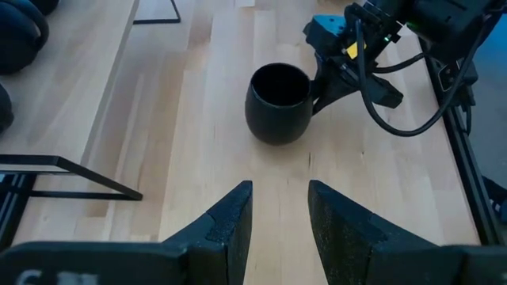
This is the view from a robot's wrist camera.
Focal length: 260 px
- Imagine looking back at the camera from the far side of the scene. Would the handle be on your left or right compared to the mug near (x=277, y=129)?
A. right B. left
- A
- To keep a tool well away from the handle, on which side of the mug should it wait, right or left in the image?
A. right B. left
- A
